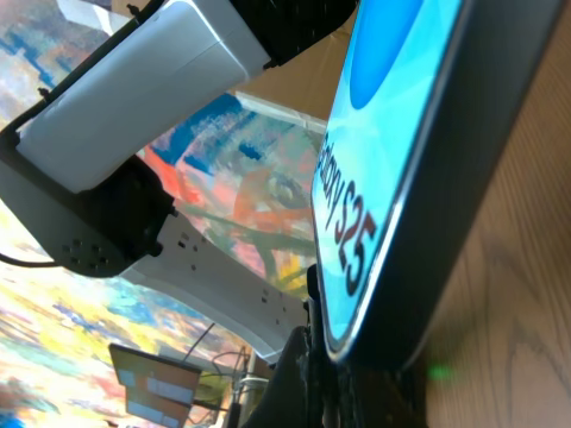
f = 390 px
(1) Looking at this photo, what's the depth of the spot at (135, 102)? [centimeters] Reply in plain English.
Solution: The camera sees the spot at (135, 102) at a depth of 24.1 cm.
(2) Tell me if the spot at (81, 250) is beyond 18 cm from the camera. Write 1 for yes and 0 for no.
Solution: 1
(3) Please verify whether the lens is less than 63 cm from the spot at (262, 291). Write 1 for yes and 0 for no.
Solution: 1
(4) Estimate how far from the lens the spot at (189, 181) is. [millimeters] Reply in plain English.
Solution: The spot at (189, 181) is at a depth of 1105 mm.
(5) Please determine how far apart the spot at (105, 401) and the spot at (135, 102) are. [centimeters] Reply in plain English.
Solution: As the crow flies, the spot at (105, 401) to the spot at (135, 102) is 296.1 cm.
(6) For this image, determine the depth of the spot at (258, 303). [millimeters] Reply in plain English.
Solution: The estimated depth of the spot at (258, 303) from the camera is 406 mm.
